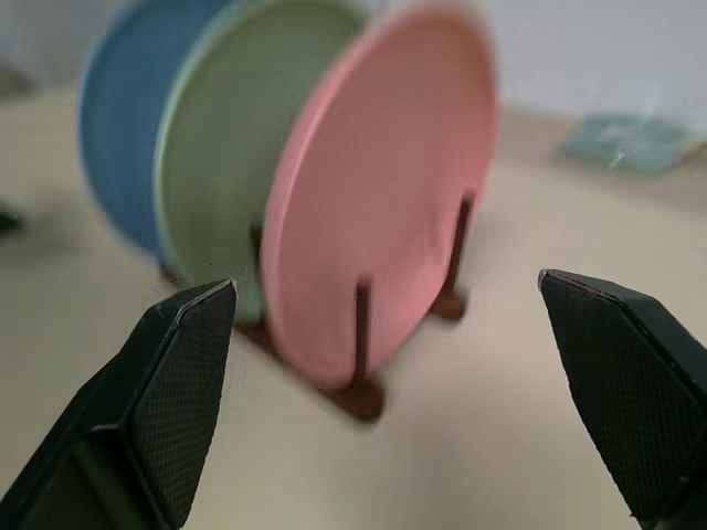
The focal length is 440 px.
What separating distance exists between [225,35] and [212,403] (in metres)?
0.16

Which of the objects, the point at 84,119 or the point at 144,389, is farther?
the point at 84,119

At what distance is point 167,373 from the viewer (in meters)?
0.07

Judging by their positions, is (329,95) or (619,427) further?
(329,95)

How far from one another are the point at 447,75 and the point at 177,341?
0.656ft

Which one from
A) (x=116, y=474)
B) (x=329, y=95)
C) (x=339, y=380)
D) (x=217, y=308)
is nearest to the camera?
(x=116, y=474)

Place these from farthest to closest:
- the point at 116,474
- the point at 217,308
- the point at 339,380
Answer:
the point at 339,380 → the point at 217,308 → the point at 116,474

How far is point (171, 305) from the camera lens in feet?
0.25

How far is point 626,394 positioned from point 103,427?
0.258 feet

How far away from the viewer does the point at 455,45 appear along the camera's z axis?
20.6 cm

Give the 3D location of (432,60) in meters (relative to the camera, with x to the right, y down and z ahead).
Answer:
(0.039, -0.095, 0.199)

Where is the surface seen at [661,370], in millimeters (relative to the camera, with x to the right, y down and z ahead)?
(46, 16, 63)

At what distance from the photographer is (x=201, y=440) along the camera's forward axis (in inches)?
3.07

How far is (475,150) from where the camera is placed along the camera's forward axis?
276 mm

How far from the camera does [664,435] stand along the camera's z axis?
0.206 feet

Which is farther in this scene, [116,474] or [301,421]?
[301,421]

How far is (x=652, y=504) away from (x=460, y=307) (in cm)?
24.0

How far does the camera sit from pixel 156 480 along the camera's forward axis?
6.2 cm

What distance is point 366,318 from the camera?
0.21 m

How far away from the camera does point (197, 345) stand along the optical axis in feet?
0.25

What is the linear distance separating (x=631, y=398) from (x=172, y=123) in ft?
0.58

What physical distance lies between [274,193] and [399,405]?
0.16 meters

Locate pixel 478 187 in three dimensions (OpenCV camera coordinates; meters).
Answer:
(0.088, -0.053, 0.294)
